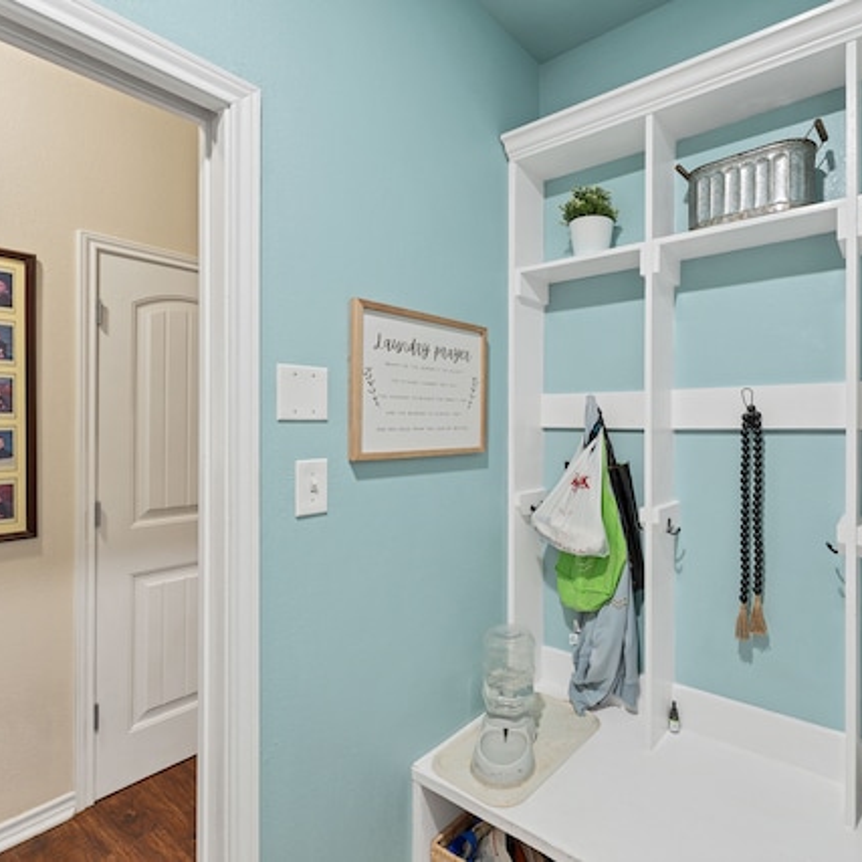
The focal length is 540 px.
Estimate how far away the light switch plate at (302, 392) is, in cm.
119.5
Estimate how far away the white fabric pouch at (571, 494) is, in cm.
166.3
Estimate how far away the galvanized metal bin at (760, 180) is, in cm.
139.0
